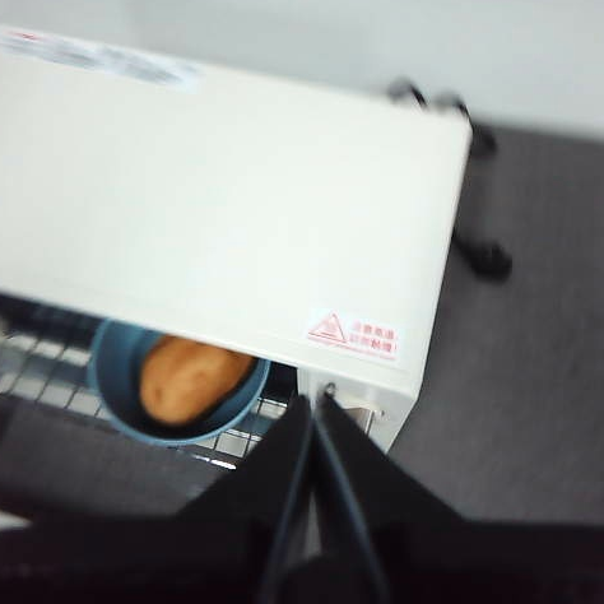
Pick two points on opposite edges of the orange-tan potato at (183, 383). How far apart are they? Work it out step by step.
Actual size ≈ 6.1 cm
Endpoints: (141, 373), (227, 395)
Size in the image = √((227 - 141)² + (395 - 373)²) = 89 px
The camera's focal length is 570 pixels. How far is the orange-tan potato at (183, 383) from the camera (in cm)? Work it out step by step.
Distance from the camera = focal length · actual size / size in the image = 570 · 6.1 / 89 = 39.1 cm
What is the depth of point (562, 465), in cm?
49.3
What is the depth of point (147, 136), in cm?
36.1
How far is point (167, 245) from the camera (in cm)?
33.2
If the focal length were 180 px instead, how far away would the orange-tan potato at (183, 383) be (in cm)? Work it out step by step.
Distance from the camera = focal length · actual size / size in the image = 180 · 6.1 / 89 = 12.3 cm
